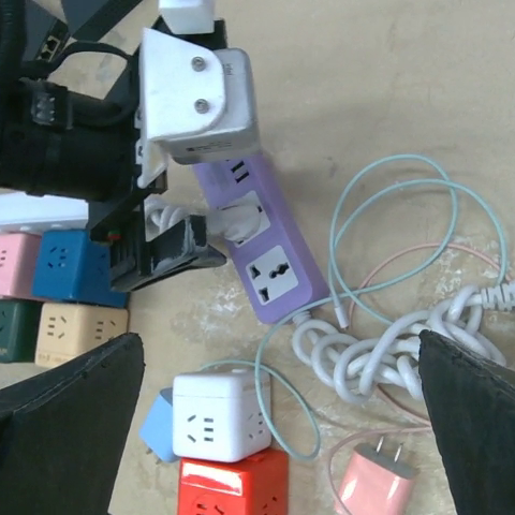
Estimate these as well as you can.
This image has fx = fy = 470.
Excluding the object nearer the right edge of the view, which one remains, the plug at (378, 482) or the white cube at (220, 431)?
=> the white cube
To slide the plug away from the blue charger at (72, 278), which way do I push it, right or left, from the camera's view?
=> right
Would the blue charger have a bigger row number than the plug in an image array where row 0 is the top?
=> no
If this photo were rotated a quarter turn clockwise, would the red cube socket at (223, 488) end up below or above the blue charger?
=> below
